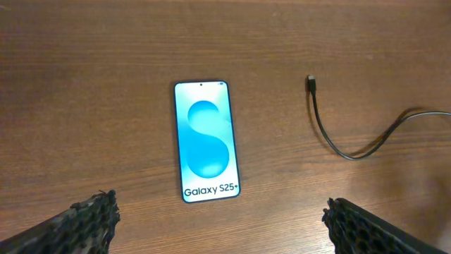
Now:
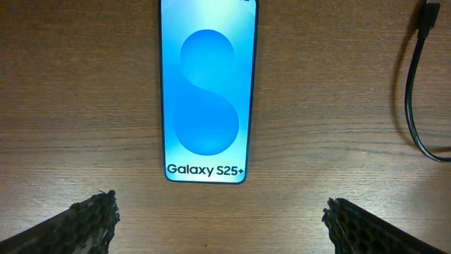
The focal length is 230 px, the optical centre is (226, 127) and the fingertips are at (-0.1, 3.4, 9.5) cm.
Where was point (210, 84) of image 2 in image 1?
[208, 130]
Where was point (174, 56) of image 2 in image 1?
[184, 116]
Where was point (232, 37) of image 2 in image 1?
[216, 103]
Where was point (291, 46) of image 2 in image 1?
[249, 106]
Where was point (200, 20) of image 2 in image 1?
[198, 96]
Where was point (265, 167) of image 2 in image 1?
[251, 183]
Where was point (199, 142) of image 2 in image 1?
[205, 169]
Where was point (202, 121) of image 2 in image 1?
[205, 154]
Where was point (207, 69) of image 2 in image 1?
[205, 122]
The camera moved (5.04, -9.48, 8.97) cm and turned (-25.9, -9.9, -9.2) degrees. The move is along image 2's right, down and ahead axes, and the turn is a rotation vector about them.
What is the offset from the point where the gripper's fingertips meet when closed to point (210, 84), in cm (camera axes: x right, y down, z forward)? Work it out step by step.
Match in image 1: (208, 130)
Lens distortion: small
Corrected for the turn = (208, 130) rotated by (25.9, 9.9, 9.2) degrees = (257, 19)
Parallax in y = 19 - 84 = -65 px
Pixels from centre = 19 - 127 = -108 px
Depth = (focal length * move down - pixels from centre * move ahead) / parallax = (230 * (-9.48) - (-108) * 8.97) / (-65) = (-2180.4 - (-968.76)) / (-65) = -1211.64 / (-65) = 18.6 cm
Right of the camera = (x - centre x) * depth / focal length = (210 - 226) * 18.6 / 230 = -1.3 cm
Down from the camera = (y - centre y) * depth / focal length = (84 - 127) * 18.6 / 230 = -3.5 cm
From the fingertips = (right, down, depth) - fingertips = (-1.3, -3.5, 18.6) - (-0.1, 3.4, 9.5) = (-1.2, -6.9, 9.1) cm
Would the fingertips close on that exact spot? no
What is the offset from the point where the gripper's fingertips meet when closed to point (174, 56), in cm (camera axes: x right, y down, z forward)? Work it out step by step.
Match in image 1: (184, 116)
Lens distortion: small
Corrected for the turn = (184, 116) rotated by (25.9, 9.9, 9.2) degrees = (233, -2)
Parallax in x = 233 - 174 = 59 px
Pixels from centre = 233 - 226 = 7 px
Depth = (focal length * move right - pixels from centre * move ahead) / parallax = (230 * 5.04 - 7 * 8.97) / 59 = (1159.2 - 62.79) / 59 = 1096.41 / 59 = 18.6 cm
Right of the camera = (x - centre x) * depth / focal length = (174 - 226) * 18.6 / 230 = -4.2 cm
Down from the camera = (y - centre y) * depth / focal length = (56 - 127) * 18.6 / 230 = -5.7 cm
From the fingertips = (right, down, depth) - fingertips = (-4.2, -5.7, 18.6) - (-0.1, 3.4, 9.5) = (-4.1, -9.1, 9.1) cm
Would the fingertips close on that exact spot? no
